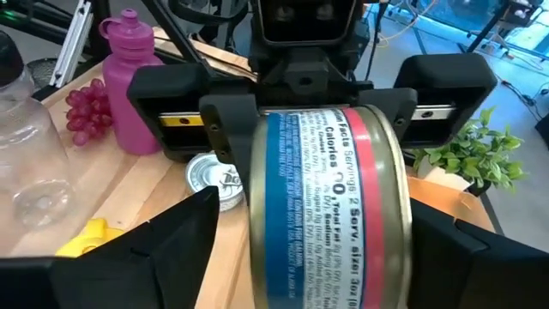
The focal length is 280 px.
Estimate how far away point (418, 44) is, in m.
3.78
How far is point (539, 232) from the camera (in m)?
1.79
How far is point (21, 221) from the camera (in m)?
0.31
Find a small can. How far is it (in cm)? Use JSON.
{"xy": [208, 172], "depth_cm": 38.3}
